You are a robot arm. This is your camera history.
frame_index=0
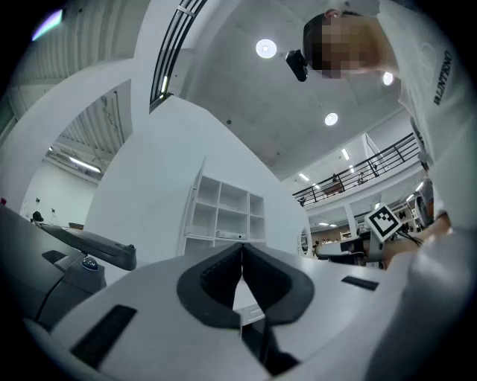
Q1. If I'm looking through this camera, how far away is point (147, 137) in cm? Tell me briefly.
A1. Estimated at 117 cm.

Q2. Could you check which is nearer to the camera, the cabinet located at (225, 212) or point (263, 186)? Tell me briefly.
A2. The closer one is the cabinet located at (225, 212).

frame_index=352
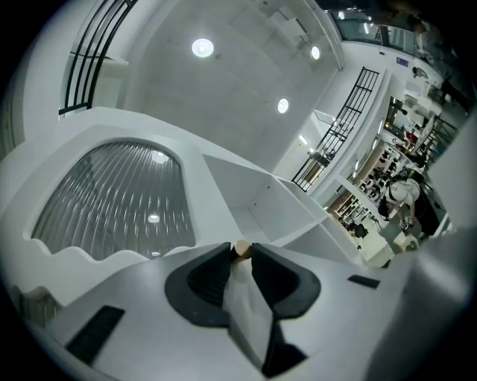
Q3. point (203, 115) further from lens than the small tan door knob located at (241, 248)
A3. Yes

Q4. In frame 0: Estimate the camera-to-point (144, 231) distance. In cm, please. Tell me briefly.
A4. The depth is 86 cm.

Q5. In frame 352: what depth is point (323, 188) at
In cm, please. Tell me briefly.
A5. I'd say 367 cm.

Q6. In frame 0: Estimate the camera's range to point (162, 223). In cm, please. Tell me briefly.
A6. Its depth is about 99 cm.

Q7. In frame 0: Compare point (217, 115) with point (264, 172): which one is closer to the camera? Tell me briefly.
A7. I'd say point (264, 172).

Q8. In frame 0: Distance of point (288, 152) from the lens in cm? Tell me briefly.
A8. About 571 cm from the camera.

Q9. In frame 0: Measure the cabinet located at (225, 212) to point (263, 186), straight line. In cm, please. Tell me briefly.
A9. Estimated: 113 cm.

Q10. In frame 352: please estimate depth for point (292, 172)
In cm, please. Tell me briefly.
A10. Approximately 680 cm.

